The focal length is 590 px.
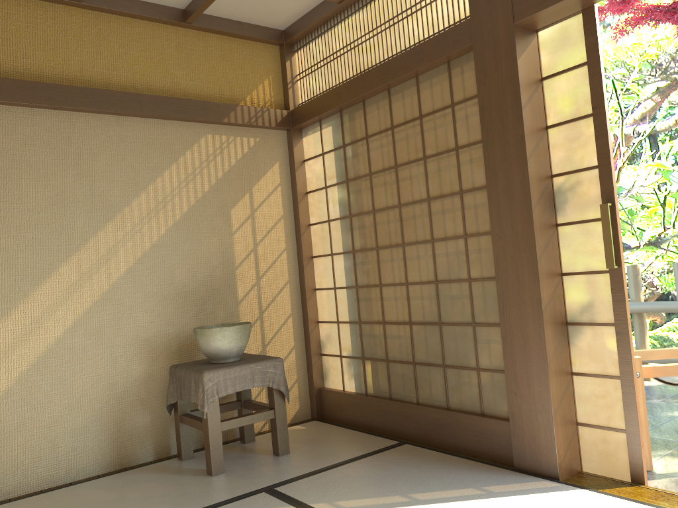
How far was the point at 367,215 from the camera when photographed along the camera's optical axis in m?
3.98

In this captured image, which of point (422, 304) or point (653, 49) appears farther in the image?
point (653, 49)

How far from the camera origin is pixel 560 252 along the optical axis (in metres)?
2.97

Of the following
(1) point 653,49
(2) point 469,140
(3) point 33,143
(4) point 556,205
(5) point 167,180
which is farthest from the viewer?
(1) point 653,49

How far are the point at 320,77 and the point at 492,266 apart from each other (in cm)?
204

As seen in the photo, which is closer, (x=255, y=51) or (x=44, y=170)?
(x=44, y=170)

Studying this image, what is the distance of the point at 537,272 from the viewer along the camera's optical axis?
284cm

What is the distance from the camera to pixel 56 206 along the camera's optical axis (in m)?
3.53

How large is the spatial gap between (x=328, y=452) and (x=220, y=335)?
97 centimetres

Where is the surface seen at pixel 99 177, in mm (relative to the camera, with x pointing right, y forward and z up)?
(-1507, 3696, 481)

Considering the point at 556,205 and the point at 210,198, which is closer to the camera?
the point at 556,205

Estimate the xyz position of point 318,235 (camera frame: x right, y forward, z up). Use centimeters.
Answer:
(-16, 446, 14)

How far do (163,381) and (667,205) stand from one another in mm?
6983

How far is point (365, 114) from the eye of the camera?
395 cm

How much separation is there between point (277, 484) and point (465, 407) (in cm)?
114

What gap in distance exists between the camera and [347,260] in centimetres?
418

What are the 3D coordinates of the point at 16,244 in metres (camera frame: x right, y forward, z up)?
(-1.86, 3.39, 0.06)

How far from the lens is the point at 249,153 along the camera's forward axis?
4355 mm

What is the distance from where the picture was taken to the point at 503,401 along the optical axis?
10.4 ft

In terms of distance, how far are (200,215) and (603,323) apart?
8.65ft

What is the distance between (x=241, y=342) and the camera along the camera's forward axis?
3.58m

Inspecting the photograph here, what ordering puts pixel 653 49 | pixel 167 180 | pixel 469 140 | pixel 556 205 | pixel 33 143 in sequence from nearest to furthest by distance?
1. pixel 556 205
2. pixel 469 140
3. pixel 33 143
4. pixel 167 180
5. pixel 653 49

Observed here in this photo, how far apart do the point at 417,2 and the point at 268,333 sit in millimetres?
2452
